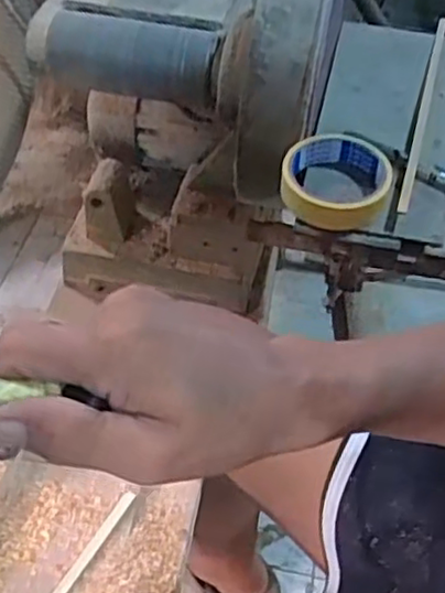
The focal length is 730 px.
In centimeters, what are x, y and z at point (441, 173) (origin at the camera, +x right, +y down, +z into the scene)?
(18.7, -10.4, 62.9)

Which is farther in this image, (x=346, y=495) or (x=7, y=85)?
(x=7, y=85)

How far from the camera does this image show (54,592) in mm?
447

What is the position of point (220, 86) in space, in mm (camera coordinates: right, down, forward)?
(-1, -188, 680)

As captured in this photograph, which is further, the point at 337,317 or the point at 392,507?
the point at 337,317

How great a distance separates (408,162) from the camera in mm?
636

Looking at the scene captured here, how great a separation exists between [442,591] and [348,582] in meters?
0.082

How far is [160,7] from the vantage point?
2.471 feet

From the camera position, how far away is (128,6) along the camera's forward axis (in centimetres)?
75.1

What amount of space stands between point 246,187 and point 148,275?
0.233 m

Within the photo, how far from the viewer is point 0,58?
4.103ft

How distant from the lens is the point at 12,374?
268mm

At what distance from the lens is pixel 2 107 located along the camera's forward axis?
50.08 inches

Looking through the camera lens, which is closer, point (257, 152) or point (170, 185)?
point (257, 152)

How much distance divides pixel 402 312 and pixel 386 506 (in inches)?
32.09

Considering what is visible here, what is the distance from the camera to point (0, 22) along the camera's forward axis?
1212 millimetres

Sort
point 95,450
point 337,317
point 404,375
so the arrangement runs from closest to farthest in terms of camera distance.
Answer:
point 95,450
point 404,375
point 337,317

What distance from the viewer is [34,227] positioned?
1.349 meters

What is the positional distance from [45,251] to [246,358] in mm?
1091

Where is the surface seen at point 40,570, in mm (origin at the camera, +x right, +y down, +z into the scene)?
(-116, 174, 457)

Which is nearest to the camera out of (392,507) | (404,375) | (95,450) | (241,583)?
(95,450)

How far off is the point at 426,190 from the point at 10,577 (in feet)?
1.442

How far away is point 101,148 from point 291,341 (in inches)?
25.59
